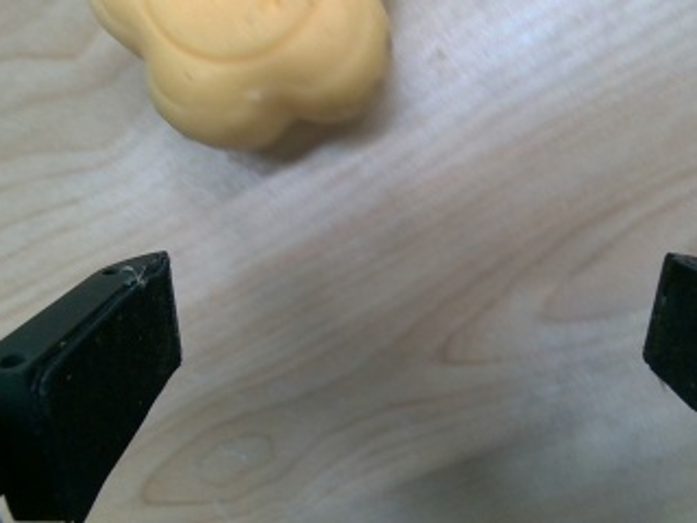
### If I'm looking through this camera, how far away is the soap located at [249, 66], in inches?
Roughly 3.5 in

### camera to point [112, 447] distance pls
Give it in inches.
Roughly 2.8 in

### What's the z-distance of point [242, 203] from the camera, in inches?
Roughly 5.1 in

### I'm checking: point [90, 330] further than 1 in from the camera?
Yes

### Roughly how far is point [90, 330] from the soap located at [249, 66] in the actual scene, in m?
Roughly 0.055 m

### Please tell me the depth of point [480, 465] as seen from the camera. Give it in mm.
Roughly 129 mm

